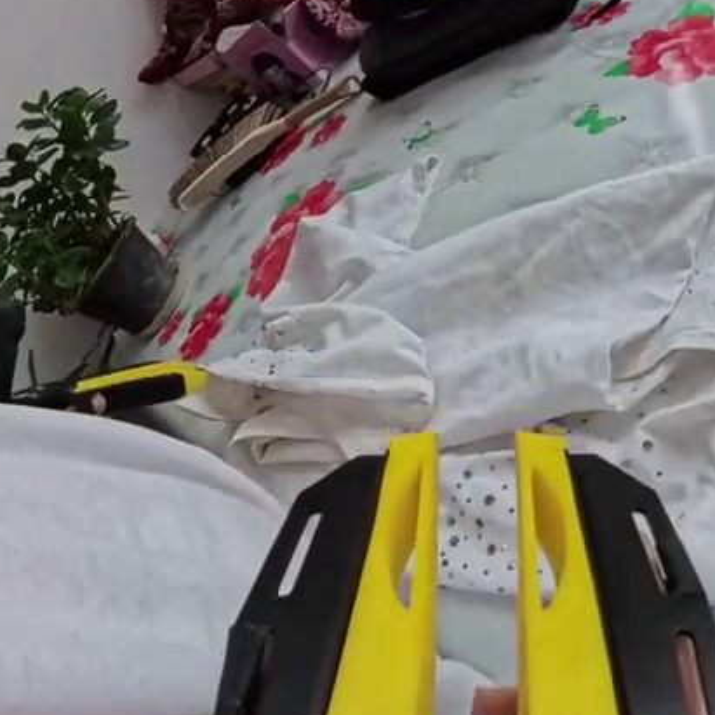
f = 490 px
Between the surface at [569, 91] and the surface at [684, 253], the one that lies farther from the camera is the surface at [569, 91].
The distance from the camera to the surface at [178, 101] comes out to 128 centimetres.
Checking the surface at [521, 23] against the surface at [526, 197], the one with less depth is the surface at [526, 197].
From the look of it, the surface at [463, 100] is 59 centimetres from the camera.
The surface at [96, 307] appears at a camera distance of 88 centimetres.
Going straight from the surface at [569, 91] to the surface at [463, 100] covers 17 centimetres.
